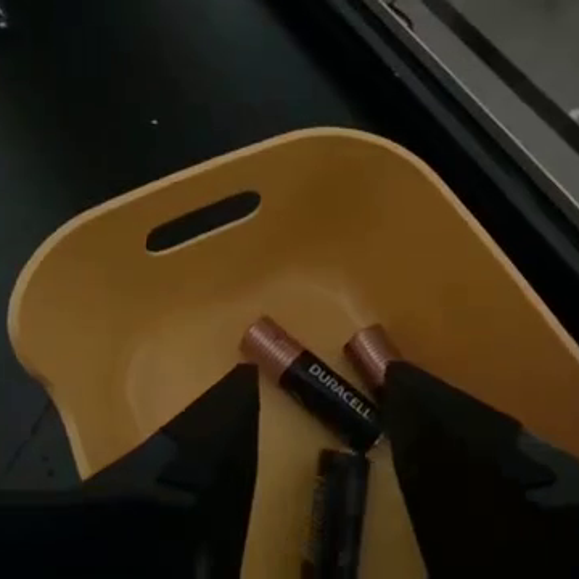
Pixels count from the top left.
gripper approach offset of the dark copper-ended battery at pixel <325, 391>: 36 mm
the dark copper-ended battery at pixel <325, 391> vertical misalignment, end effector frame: down by 24 mm
